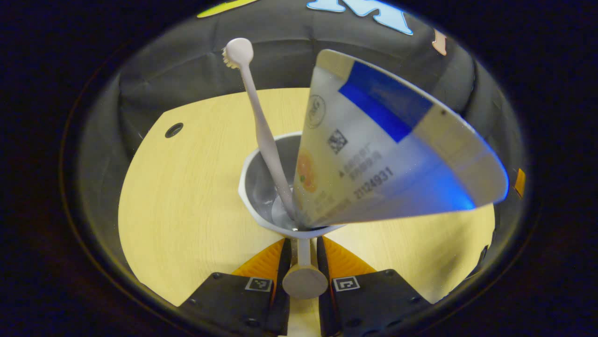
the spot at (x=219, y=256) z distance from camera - 13.1 centimeters
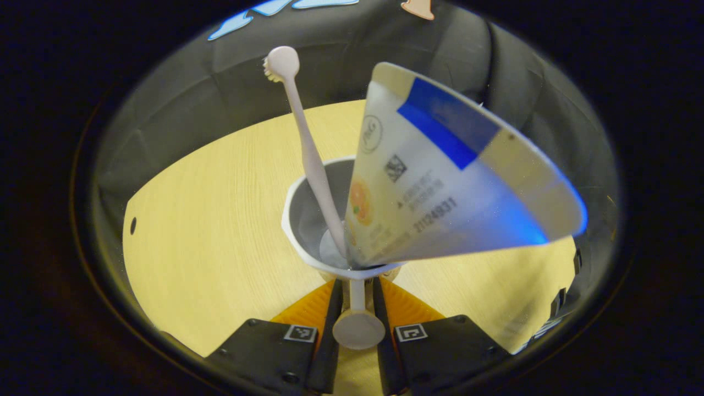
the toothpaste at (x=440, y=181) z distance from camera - 3.9 centimeters
